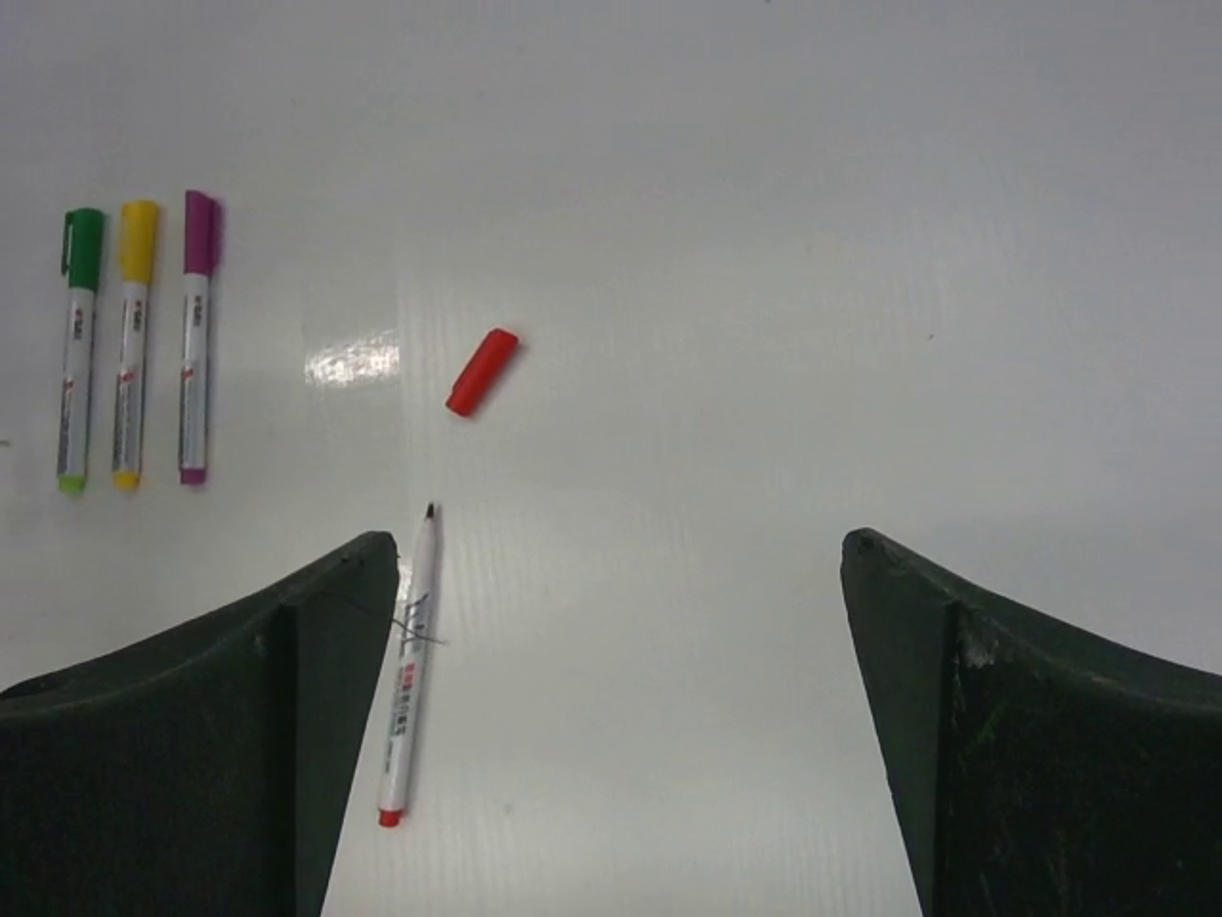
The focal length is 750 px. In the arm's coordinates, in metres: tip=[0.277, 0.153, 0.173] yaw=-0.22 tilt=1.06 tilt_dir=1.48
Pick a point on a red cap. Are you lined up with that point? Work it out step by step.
Red cap: pixel (489, 358)
Going straight down, the gripper lands at: (704, 565)
Error right in the image ~ -0.089 m
Error up in the image ~ 0.088 m
Image right, in the arm's axes = (cos(yaw), sin(yaw)) = (cos(-0.22), sin(-0.22)) = (0.976, -0.218)
Image up, in the arm's axes = (-sin(yaw), cos(yaw)) = (0.218, 0.976)
Move = error right * image right + error up * image up = -0.089 * (0.976, -0.218) + 0.088 * (0.218, 0.976) = (-0.068, 0.105) m
Target = tip + move = (0.277, 0.153) + (-0.068, 0.105) = (0.209, 0.258) m
Length of the move = sqrt((-0.068)**2 + 0.105**2) = 0.125 m
Lined up (within 0.02 m)? 0.125 >= 0.02, so no
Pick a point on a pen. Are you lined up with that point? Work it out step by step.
Pen: pixel (83, 224)
Going straight down, the gripper lands at: (704, 565)
Error right in the image ~ -0.300 m
Error up in the image ~ 0.167 m
Image right, in the arm's axes = (cos(yaw), sin(yaw)) = (cos(-0.22), sin(-0.22)) = (0.976, -0.218)
Image up, in the arm's axes = (-sin(yaw), cos(yaw)) = (0.218, 0.976)
Move = error right * image right + error up * image up = -0.300 * (0.976, -0.218) + 0.167 * (0.218, 0.976) = (-0.256, 0.228) m
Target = tip + move = (0.277, 0.153) + (-0.256, 0.228) = (0.021, 0.381) m
Length of the move = sqrt((-0.256)**2 + 0.228**2) = 0.343 m
Lined up (within 0.02 m)? 0.343 >= 0.02, so no
